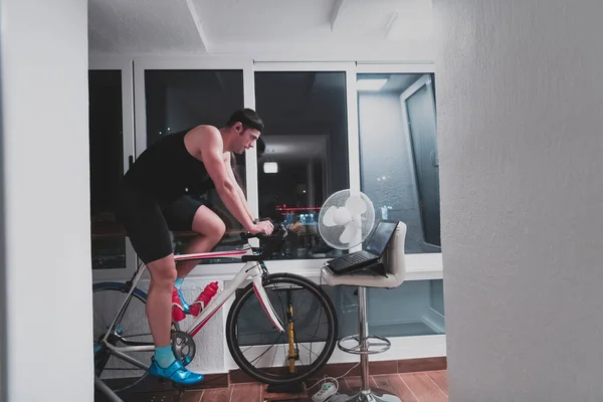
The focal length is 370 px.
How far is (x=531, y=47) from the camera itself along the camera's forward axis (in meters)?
0.95

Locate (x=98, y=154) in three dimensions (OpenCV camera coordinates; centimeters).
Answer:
(-130, -30, 240)

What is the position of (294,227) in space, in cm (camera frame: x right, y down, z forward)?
(-4, 18, 254)

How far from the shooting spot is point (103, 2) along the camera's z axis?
1.76m

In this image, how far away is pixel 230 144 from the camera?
6.98 feet

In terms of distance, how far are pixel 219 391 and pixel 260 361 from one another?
0.30 metres

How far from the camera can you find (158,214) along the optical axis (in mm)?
1947

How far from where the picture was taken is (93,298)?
2.25 meters

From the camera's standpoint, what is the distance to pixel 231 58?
2.40m

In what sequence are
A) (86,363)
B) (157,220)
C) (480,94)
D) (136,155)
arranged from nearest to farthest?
(480,94) → (86,363) → (157,220) → (136,155)

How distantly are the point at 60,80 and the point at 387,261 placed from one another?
65.3 inches

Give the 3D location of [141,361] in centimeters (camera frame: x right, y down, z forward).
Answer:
(-98, 98, 228)

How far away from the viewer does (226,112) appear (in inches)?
97.1

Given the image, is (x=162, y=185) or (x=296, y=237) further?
(x=296, y=237)

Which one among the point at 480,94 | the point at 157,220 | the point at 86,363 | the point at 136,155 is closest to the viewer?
the point at 480,94

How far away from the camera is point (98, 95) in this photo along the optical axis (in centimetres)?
238

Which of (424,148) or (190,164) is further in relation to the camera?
(424,148)

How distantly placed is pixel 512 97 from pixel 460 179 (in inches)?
14.9

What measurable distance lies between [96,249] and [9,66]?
61.8 inches

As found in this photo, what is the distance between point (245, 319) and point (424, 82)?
2067mm

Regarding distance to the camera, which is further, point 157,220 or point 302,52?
point 302,52

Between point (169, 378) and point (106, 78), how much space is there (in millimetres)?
1846

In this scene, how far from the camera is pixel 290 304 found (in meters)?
2.26
